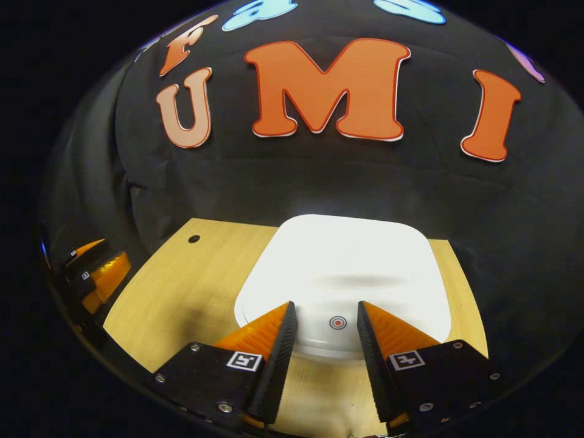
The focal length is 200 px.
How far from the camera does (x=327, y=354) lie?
0.110 meters

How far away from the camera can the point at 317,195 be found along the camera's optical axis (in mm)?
523

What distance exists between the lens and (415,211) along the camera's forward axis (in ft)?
1.539

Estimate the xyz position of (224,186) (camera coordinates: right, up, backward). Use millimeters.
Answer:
(-226, 121, -612)

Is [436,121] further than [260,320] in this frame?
Yes

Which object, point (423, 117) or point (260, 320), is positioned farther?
point (423, 117)

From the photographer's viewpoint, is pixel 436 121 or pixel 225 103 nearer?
pixel 436 121

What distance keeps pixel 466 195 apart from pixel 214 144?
0.731 m

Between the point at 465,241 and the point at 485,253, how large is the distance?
11.4 centimetres

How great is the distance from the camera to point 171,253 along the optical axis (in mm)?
659

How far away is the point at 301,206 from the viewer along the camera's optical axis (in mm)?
572

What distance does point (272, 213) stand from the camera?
63.7 cm

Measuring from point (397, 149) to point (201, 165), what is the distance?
1.881ft

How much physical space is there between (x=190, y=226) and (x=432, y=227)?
0.944 m

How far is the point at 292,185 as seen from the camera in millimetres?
524

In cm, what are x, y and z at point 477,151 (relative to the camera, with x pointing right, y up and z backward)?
(42.3, 19.3, -26.9)

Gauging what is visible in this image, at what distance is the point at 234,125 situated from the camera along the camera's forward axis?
1.421 feet
